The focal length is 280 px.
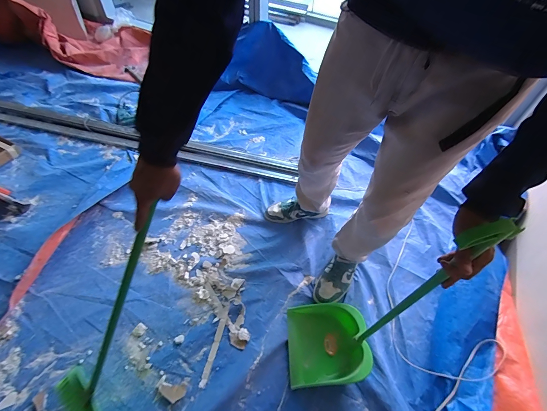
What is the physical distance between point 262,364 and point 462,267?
72.3 centimetres

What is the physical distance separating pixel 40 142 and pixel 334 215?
164.2 centimetres

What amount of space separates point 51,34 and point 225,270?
2.275m

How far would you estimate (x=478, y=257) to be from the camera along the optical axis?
433 mm

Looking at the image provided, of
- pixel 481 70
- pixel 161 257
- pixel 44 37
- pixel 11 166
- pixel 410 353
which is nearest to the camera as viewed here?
pixel 481 70

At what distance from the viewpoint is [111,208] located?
1287 millimetres

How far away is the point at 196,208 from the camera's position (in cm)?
129.7

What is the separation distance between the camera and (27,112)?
1.713 metres

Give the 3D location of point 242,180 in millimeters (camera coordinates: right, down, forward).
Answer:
(-160, -129, 1434)

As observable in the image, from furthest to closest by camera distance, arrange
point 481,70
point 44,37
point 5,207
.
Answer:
1. point 44,37
2. point 5,207
3. point 481,70

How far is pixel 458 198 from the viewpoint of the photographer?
1340mm

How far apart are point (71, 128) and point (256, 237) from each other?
4.109 ft

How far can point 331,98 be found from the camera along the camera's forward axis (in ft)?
2.094

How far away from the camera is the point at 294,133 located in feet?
5.436

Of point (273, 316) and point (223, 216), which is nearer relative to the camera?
point (273, 316)

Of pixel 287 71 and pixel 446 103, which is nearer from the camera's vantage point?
pixel 446 103

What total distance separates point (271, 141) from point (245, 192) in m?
0.409

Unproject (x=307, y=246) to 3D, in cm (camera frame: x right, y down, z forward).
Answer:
(14.3, 17.4, 119.8)

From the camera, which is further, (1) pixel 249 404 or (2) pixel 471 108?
(1) pixel 249 404

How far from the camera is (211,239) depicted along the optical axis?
1.202m

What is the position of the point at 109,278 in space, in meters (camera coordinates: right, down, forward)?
(-0.624, 0.278, 1.074)

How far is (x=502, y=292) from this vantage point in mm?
976

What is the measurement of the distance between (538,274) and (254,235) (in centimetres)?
98.5
